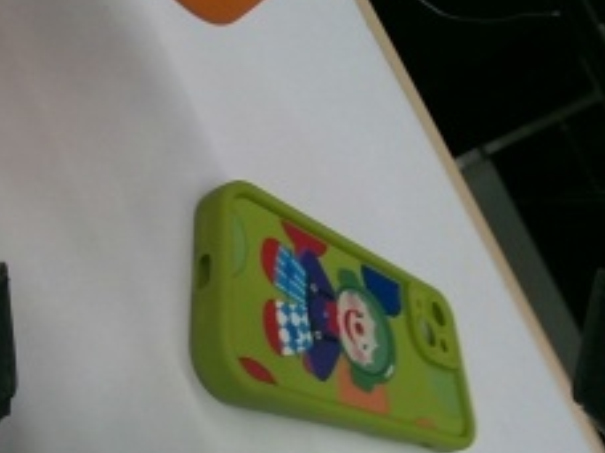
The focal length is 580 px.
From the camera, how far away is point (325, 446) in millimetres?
193

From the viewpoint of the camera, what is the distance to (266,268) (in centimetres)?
19.1

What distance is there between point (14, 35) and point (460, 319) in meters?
0.25

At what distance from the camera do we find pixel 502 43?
59.67 inches

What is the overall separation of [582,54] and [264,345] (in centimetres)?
124.6

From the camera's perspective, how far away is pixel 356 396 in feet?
0.66

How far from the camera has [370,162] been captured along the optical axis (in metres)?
0.31

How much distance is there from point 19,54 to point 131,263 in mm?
69

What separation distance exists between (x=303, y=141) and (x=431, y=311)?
3.79 inches

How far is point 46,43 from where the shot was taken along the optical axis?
6.60 inches

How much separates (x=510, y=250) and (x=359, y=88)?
4.745 ft

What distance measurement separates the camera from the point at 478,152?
1710 millimetres

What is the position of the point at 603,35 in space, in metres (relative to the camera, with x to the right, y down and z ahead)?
(0.584, -0.374, 1.207)

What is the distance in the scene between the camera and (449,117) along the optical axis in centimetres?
173.4

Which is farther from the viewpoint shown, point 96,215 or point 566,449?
point 566,449

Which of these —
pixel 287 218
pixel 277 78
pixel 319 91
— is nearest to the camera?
pixel 287 218

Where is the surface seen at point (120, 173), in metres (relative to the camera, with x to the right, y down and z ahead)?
(-0.055, -0.016, 0.170)

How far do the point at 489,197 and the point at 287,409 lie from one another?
62.93 inches

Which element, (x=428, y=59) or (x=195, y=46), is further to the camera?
(x=428, y=59)

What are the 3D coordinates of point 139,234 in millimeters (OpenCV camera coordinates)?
(-48, 2, 166)

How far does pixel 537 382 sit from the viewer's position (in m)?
0.36

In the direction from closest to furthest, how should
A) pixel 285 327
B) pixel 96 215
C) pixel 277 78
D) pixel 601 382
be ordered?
pixel 601 382
pixel 96 215
pixel 285 327
pixel 277 78
